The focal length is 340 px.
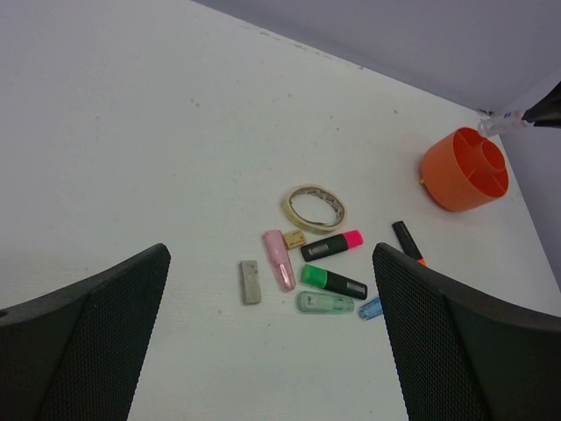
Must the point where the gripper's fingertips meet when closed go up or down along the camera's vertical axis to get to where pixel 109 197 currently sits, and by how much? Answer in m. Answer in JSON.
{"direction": "up", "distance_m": 0.043}

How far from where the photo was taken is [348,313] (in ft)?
1.580

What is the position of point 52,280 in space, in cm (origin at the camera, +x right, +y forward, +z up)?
(-24.2, 34.9, -6.9)

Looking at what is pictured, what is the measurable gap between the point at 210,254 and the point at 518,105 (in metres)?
0.947

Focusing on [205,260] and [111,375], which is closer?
[111,375]

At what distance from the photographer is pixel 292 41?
2.278 feet

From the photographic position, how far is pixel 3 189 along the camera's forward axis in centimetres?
36.5

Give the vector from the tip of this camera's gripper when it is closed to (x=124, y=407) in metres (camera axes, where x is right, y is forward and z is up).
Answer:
(-0.045, -0.037, -0.039)

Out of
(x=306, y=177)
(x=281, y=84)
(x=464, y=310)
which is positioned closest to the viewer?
(x=464, y=310)

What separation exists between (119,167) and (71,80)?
14.5 centimetres

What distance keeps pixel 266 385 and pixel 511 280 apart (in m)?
0.551

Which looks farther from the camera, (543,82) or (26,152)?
(543,82)

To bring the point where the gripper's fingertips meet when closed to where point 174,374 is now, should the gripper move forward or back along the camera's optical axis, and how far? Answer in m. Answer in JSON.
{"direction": "forward", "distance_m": 0.213}

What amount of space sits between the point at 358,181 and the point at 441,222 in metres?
0.193

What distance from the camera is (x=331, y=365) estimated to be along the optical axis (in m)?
0.440

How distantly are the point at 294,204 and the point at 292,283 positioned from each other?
12.6 cm

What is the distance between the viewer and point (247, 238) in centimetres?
46.4

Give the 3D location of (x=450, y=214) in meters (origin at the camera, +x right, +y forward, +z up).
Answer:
(0.326, 0.675, -0.003)

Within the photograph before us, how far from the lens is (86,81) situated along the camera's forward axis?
46.1 centimetres

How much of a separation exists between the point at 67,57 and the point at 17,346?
1.724 feet

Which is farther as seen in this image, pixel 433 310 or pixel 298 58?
pixel 298 58

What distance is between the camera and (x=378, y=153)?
0.661 m

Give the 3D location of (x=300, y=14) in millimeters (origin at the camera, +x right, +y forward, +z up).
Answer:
(29, 691, 405)

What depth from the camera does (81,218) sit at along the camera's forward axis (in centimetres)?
38.5

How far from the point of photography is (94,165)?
417 mm

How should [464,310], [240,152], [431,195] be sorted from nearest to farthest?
1. [464,310]
2. [240,152]
3. [431,195]

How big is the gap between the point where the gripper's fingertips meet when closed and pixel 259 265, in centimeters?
31.2
